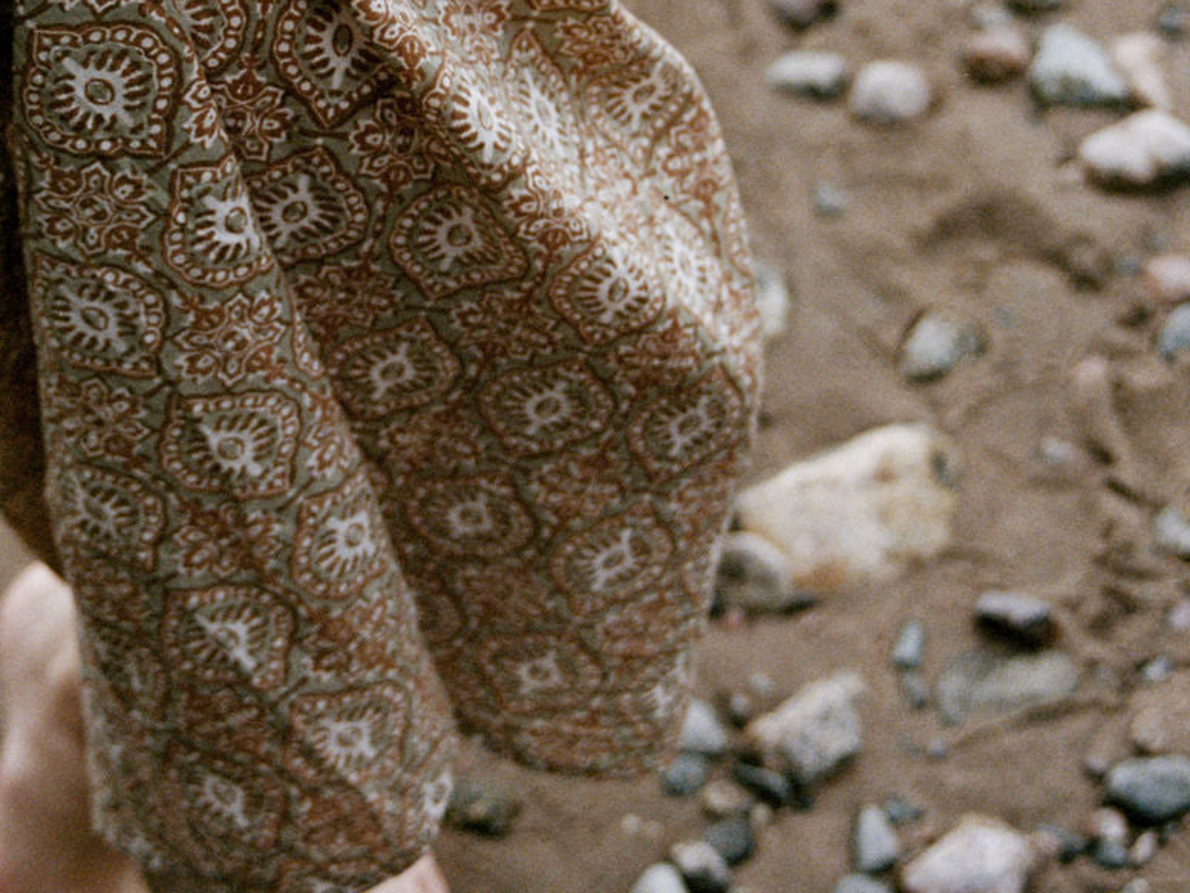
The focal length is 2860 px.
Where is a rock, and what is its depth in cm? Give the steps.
Pixel: (856, 507)
Edges: (729, 539), (954, 475)
Size in the image = sqrt((954 - 729)^2 + (539 - 475)^2) = 234 px
Actual size ≈ 12.5 cm
Distance = focal length * actual size / size in the image = 2860 * 12.5 / 234 = 152.8 cm
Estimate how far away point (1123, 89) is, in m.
1.718
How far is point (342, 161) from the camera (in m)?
1.088
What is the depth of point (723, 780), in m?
1.444
